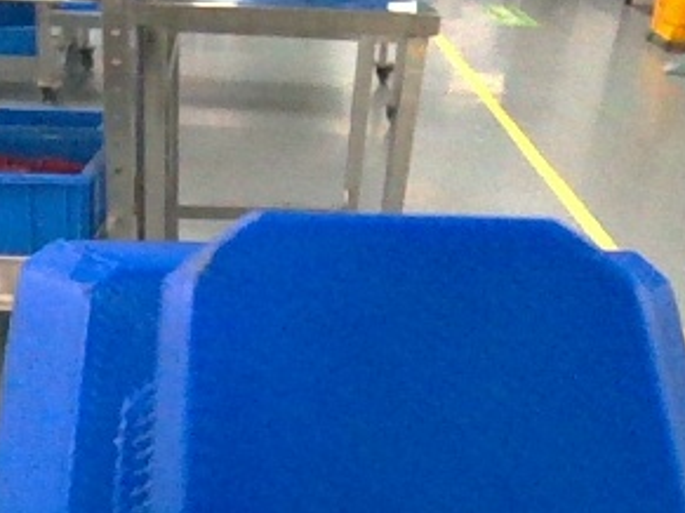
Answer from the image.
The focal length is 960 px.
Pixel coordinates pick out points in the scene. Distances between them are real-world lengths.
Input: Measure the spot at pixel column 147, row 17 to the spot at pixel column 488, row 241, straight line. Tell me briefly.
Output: Best guess: 1750 millimetres.
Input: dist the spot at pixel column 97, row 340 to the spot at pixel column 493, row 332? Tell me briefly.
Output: Looks like 27 millimetres.
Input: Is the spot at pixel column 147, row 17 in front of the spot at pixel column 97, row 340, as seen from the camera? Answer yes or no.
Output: no
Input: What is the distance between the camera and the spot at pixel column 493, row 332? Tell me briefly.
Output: About 64 millimetres.
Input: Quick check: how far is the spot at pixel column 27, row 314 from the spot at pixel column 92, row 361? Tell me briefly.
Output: Roughly 6 millimetres.
